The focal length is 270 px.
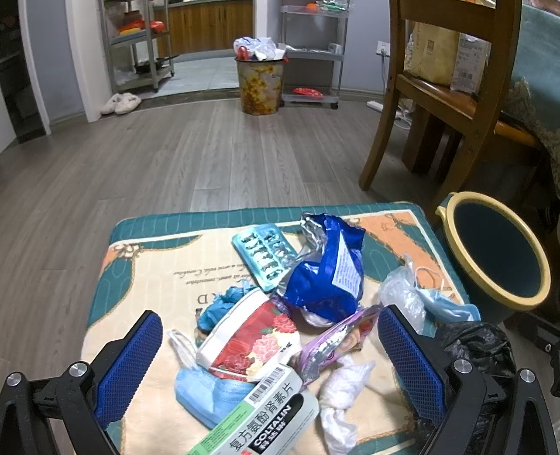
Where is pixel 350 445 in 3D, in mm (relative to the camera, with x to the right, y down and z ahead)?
(64, 192, 173)

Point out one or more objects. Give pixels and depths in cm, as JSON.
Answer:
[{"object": "blister pack", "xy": [265, 256], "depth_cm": 34.4}, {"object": "full floral bin", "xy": [260, 79], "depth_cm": 113.1}, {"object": "blue wrapper", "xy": [324, 271], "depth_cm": 26.0}, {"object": "patterned cushion", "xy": [140, 254], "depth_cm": 34.3}, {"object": "wooden chair", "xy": [437, 102], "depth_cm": 46.5}, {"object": "Coltalin medicine box", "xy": [247, 432], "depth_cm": 15.9}]

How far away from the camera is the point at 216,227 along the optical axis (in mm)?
382

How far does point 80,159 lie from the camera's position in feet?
3.299

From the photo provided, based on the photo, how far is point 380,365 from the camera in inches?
9.93

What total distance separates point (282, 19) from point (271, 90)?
0.457m

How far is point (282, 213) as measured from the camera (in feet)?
1.348

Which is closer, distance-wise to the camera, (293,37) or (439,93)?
(439,93)

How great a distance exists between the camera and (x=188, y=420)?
0.200 meters

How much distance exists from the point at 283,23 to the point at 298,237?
1302mm

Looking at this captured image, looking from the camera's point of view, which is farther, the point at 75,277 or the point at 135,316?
the point at 75,277

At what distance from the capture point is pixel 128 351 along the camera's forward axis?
2.97 inches

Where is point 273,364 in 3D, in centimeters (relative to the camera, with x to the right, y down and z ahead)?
(-0.6, 12.2, 21.8)

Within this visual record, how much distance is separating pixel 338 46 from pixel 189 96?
97.9cm

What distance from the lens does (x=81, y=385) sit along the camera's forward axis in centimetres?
5.3

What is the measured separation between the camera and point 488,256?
18.73 inches

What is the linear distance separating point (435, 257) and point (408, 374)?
33.9cm

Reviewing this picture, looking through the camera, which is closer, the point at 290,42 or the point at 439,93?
the point at 439,93
